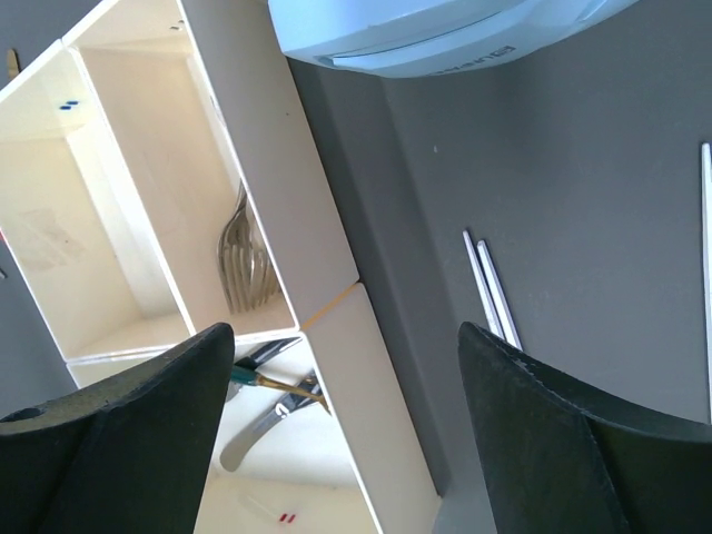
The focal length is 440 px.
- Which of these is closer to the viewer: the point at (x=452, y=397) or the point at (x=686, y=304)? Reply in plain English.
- the point at (x=686, y=304)
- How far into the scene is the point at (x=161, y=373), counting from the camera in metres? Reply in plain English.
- The depth is 0.097 meters.
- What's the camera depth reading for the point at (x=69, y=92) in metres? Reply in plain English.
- 0.262 meters or so.
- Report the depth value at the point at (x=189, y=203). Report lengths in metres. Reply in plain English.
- Around 0.247 meters.
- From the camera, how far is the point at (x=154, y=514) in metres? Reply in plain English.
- Roughly 0.090 meters.
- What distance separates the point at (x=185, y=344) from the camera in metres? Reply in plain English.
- Roughly 0.118 meters.
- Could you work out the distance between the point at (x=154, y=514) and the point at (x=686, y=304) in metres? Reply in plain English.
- Somewhere around 0.222 meters.
